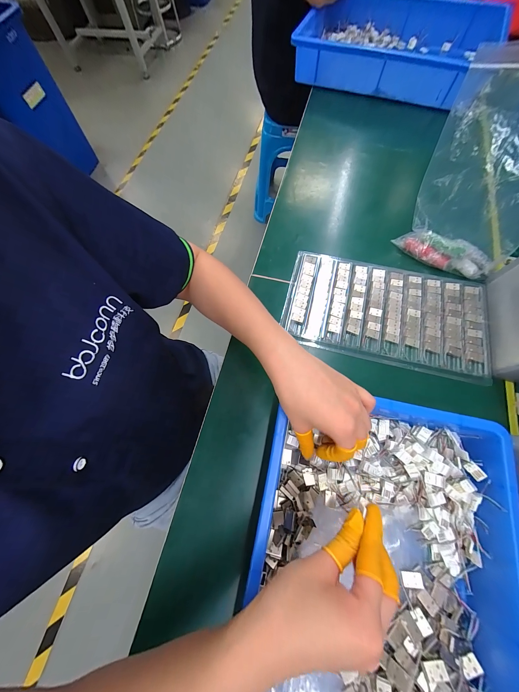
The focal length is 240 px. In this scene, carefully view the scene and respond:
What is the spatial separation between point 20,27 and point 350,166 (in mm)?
1954

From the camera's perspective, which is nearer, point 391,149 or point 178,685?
point 178,685

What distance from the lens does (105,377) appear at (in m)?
0.203

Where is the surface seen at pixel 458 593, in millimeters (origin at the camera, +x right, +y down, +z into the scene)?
(208, 259, 254)

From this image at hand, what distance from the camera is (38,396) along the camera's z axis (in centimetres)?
15.9

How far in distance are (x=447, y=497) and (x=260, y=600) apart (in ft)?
0.753

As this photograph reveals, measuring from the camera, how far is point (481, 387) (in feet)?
1.088

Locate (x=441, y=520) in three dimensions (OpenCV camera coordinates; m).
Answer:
(0.197, 0.189, 0.262)

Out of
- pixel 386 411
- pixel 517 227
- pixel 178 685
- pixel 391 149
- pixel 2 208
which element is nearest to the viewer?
pixel 2 208

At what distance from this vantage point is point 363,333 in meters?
0.359

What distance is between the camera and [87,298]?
0.190 metres

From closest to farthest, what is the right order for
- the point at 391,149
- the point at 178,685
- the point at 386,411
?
1. the point at 178,685
2. the point at 386,411
3. the point at 391,149

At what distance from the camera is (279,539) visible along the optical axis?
257mm

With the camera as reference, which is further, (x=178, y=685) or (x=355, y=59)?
(x=355, y=59)

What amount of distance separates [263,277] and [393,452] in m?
0.311

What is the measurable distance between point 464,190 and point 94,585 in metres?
1.465

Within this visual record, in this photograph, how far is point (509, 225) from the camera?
1.113ft

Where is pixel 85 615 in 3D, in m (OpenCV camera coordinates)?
(-0.557, 0.864, 0.762)

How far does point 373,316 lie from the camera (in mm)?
366

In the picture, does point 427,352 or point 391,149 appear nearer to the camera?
point 427,352

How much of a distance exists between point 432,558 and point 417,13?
1.074 metres

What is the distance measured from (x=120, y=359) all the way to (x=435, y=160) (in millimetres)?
464

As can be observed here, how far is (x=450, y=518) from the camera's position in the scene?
0.852 ft
